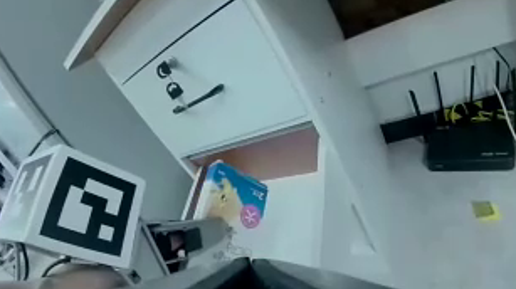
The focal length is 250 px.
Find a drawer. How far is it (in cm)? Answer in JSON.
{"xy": [227, 52], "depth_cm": 33.9}
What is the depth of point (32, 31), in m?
0.661
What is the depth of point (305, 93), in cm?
33.4
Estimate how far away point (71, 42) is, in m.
0.776
